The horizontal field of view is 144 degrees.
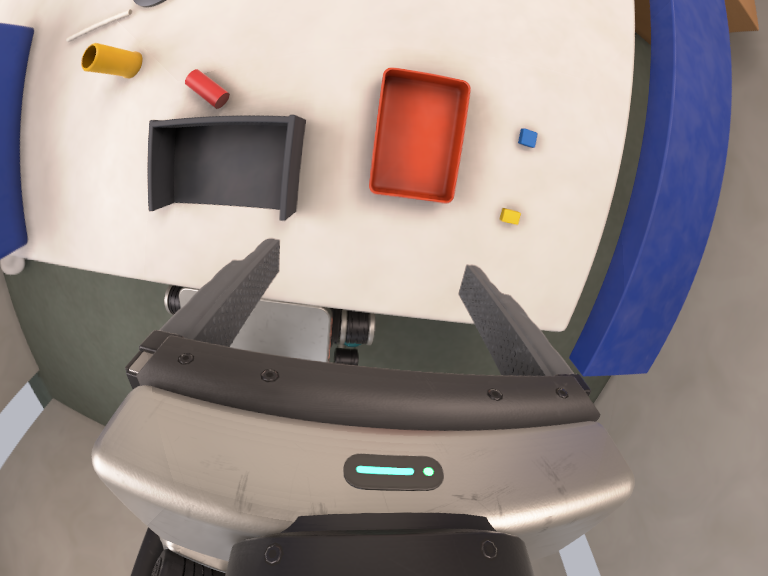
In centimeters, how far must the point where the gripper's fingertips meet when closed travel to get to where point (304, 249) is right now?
21.8

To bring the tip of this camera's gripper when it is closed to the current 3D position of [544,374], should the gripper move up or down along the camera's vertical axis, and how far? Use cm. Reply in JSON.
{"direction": "down", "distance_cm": 4.8}

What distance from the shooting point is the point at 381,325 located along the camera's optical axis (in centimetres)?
130.1

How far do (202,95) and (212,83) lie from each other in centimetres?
1.9

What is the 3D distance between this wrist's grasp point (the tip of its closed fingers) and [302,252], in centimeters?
22.0

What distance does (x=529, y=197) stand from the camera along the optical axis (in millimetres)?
375

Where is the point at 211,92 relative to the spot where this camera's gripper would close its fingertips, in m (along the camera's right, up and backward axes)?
(-0.202, 0.224, -0.070)

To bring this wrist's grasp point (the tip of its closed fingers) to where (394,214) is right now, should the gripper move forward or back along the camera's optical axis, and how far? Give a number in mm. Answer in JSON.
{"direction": "forward", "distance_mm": 175}

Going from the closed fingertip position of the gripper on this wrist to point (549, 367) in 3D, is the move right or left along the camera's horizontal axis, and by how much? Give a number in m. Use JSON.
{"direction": "right", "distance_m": 0.074}

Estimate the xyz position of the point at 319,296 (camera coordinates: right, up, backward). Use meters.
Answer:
(-0.092, -0.012, -0.429)

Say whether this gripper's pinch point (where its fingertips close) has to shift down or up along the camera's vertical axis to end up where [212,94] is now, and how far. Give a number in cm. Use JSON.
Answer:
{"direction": "up", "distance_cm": 22.2}

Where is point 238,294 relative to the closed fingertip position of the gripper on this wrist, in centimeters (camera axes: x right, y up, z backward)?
(-5.9, -1.7, 7.8)

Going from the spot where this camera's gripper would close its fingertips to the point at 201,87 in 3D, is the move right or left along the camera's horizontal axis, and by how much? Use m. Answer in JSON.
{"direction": "left", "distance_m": 0.217}

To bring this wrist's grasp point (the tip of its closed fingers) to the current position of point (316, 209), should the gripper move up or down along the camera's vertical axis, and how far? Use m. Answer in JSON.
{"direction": "up", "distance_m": 0.086}

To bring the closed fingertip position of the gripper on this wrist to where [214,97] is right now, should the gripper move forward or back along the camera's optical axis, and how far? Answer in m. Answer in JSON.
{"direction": "forward", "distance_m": 0.073}

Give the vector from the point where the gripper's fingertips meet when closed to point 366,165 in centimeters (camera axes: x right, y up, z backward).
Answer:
(-1.4, 13.6, -14.7)

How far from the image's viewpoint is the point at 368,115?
0.327 meters

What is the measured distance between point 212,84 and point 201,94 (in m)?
0.019

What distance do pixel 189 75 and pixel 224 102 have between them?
0.065 metres

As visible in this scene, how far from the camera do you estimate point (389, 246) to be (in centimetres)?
40.1
